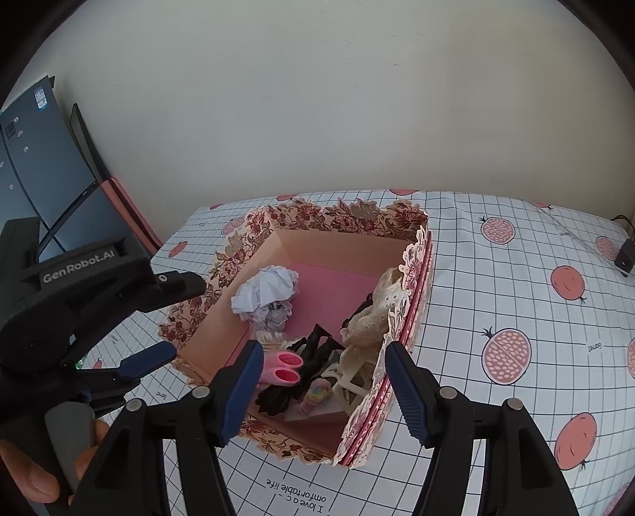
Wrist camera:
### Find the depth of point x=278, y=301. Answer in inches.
The camera is 11.2in from point x=278, y=301.

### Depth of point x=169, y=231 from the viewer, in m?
Estimated at 1.236m.

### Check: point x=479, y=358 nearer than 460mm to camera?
yes

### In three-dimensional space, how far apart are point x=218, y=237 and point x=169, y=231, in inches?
Straight line: 37.0in.

